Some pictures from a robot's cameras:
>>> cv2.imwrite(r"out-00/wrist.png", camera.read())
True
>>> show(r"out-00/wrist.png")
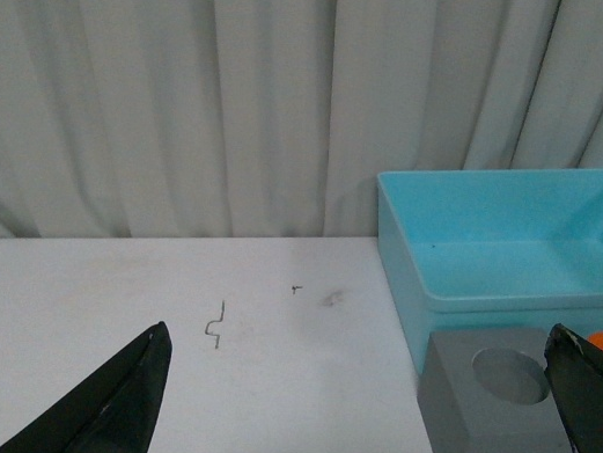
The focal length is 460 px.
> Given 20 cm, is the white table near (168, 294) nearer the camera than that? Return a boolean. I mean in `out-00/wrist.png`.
false
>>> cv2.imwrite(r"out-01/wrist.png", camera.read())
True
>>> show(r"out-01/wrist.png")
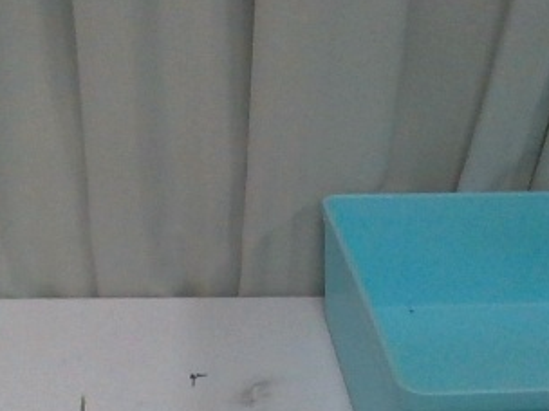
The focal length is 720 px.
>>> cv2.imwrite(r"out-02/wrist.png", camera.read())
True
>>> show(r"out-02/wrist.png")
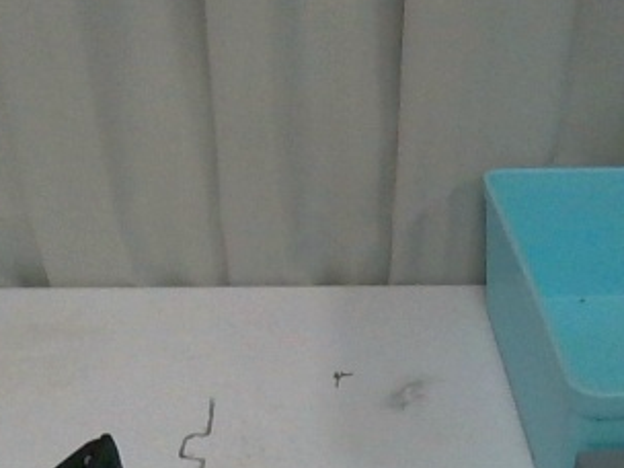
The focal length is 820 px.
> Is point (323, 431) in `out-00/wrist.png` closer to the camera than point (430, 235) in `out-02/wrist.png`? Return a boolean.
true
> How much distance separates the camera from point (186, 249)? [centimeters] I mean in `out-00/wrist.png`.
59.7
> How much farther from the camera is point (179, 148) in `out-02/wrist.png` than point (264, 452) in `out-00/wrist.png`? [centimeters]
20.5
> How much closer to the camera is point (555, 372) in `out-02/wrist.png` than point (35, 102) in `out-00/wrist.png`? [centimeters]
12.7
